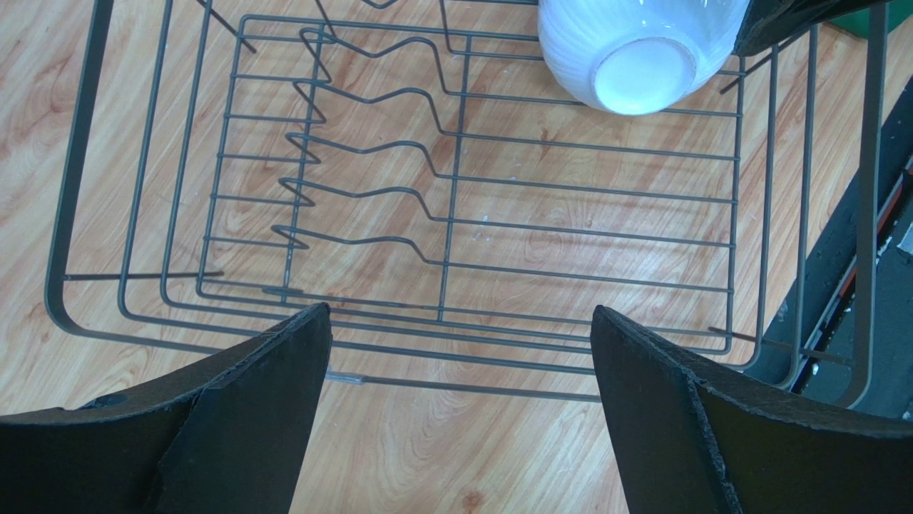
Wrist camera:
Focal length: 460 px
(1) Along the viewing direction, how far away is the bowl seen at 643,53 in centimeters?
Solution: About 23.9 cm
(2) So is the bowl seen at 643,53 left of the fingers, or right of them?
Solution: Right
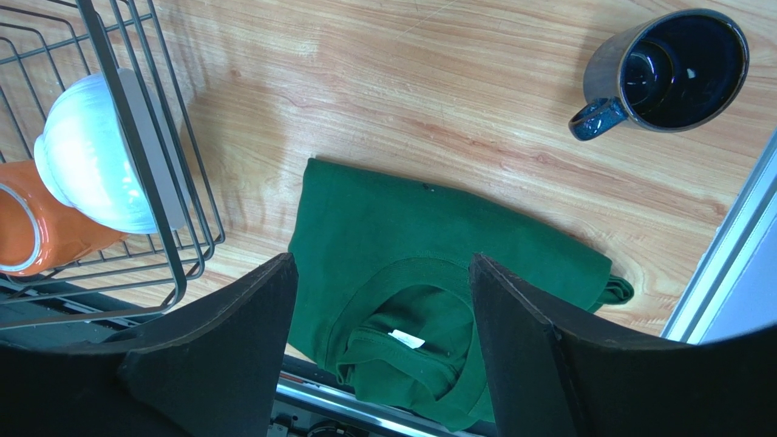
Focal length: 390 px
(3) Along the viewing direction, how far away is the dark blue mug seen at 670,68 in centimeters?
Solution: About 26.2 cm
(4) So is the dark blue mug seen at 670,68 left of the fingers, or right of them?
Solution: Right
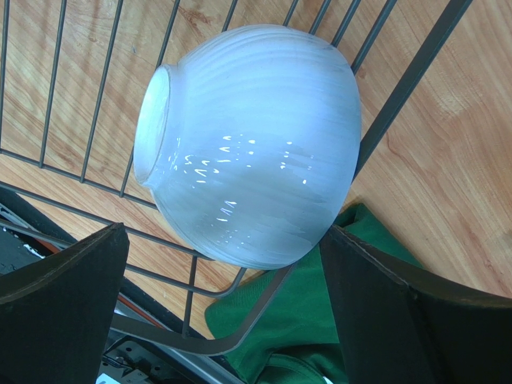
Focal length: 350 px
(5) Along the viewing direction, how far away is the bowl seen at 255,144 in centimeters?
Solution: About 12.1 cm
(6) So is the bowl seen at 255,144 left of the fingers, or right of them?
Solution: Right
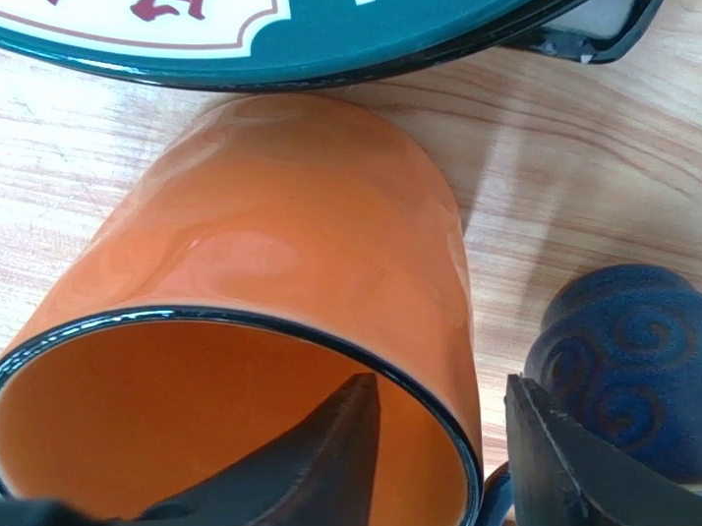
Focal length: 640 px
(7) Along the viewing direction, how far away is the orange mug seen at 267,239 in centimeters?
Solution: About 10.6 cm
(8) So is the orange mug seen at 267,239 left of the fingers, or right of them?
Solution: Left
